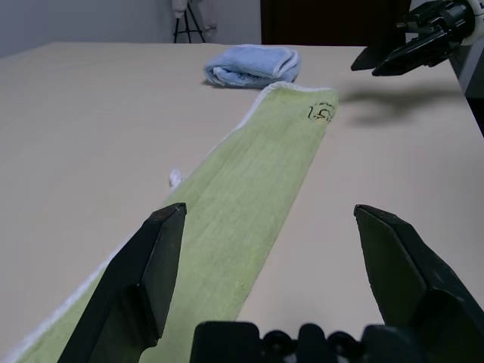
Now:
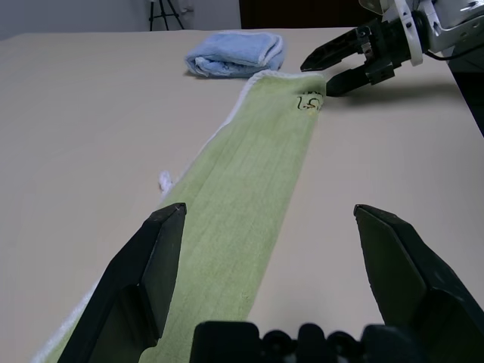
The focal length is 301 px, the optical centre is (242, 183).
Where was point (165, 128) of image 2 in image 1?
[179, 130]
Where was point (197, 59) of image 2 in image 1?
[215, 69]
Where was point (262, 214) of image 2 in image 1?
[264, 211]
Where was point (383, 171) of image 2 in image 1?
[387, 179]
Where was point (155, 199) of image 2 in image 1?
[164, 194]
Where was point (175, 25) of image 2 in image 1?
[198, 40]
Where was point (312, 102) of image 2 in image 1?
[323, 113]
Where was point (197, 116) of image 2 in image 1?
[210, 121]
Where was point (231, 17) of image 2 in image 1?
[252, 33]
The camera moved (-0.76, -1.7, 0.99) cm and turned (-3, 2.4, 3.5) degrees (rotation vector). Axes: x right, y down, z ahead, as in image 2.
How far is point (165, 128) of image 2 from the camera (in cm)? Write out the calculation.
Match in image 1: (179, 130)
Lens distortion: small
Without the rotation = (179, 130) rotated by (3, -2.4, -3.5) degrees = (161, 117)
Disparity in y = 117 − 128 = -11 px
Pixels from centre = 117 − 183 = -66 px
Depth = (focal length × move down − pixels from centre × move ahead) / disparity = (301 × (-1.7) − (-66) × 0.99) / (-11) = (-511.7 − (-65.34)) / (-11) = -446.36 / (-11) = 40.6 cm
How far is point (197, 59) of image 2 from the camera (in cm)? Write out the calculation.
Match in image 1: (215, 69)
Lens distortion: small
Without the rotation = (215, 69) rotated by (3, -2.4, -3.5) degrees = (194, 52)
Disparity in y = 52 − 59 = -7 px, too small to triangulate
Estimated depth ≈ 51.4 cm
